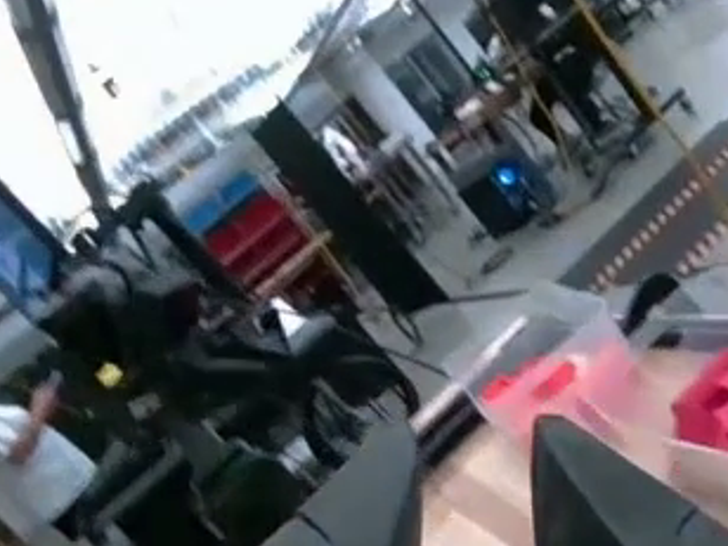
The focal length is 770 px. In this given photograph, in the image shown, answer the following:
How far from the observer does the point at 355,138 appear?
5.881 m

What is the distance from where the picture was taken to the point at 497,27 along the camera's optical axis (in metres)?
5.580

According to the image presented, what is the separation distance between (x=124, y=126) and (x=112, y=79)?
31.5cm

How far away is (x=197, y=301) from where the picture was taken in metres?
0.654

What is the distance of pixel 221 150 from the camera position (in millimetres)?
5563

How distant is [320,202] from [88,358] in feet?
15.014

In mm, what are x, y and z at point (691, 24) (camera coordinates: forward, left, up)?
(5979, -2547, 1921)

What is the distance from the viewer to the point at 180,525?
3.534ft

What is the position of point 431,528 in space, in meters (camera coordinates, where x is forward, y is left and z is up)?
(0.688, -0.062, -0.235)

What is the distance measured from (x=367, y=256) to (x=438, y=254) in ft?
3.308

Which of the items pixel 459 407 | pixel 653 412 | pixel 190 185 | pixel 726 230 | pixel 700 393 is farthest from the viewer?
pixel 190 185

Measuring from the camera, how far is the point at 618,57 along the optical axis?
5806mm

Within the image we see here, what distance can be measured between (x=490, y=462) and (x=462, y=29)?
18.208 ft

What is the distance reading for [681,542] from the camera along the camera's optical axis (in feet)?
0.217

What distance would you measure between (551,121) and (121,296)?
17.618ft

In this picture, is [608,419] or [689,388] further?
[608,419]

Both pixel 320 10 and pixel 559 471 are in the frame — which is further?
pixel 320 10

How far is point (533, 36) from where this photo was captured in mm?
5489

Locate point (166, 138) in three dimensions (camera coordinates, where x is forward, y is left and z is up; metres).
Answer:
(5.477, 1.373, 0.933)

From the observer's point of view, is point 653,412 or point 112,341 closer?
point 653,412

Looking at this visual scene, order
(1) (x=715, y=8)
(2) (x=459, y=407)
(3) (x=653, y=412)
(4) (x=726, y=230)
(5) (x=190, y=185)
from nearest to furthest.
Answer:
(3) (x=653, y=412), (2) (x=459, y=407), (4) (x=726, y=230), (5) (x=190, y=185), (1) (x=715, y=8)

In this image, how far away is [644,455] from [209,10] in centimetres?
530.3

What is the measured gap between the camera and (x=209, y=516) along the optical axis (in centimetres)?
75.7
